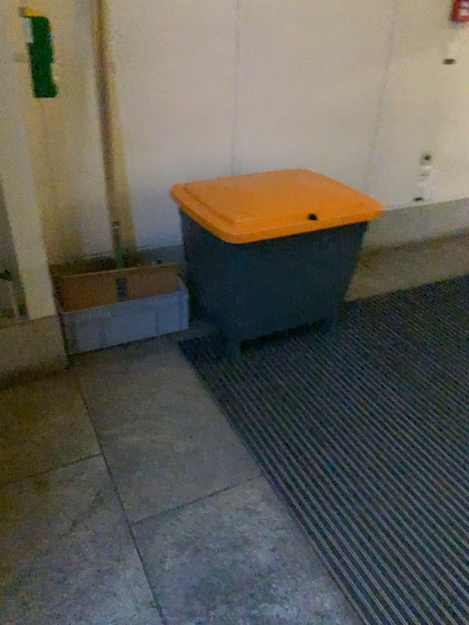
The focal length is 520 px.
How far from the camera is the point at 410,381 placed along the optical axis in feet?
7.62

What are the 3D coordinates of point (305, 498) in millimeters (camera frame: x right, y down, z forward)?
(243, 651, 1753)

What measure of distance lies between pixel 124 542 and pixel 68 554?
165 millimetres

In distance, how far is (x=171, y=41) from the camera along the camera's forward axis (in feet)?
7.50

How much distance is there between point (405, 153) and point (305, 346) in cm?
148

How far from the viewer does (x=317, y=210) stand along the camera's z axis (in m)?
2.16

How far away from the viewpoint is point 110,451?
6.24 feet

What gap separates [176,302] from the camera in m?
2.52

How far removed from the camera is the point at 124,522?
1641 mm

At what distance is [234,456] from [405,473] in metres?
0.62

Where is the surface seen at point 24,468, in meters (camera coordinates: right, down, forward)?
(-0.73, 0.57, 1.82)

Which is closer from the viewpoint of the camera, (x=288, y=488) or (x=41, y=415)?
(x=288, y=488)

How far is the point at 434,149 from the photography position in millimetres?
3240

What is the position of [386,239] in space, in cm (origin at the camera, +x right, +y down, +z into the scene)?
(103, -45, 350)

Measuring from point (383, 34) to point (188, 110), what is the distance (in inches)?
45.0

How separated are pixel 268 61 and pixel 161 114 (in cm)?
60

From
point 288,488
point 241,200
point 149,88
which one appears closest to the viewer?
point 288,488

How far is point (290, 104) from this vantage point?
2686 mm

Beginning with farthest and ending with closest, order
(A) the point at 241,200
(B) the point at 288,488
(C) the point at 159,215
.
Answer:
(C) the point at 159,215
(A) the point at 241,200
(B) the point at 288,488

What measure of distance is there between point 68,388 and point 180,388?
0.47 meters

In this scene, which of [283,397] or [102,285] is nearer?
[283,397]

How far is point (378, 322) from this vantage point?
275 centimetres

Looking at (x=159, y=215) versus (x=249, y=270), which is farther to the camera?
(x=159, y=215)
